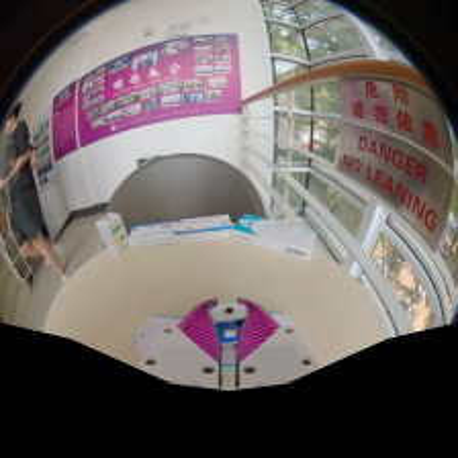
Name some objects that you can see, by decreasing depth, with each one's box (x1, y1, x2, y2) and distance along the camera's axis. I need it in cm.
1. gray chair: [106, 153, 266, 231]; 92.8 cm
2. teal and white box: [176, 215, 231, 243]; 36.6 cm
3. teal and white box: [127, 221, 178, 247]; 35.4 cm
4. teal and white box: [233, 215, 315, 260]; 34.3 cm

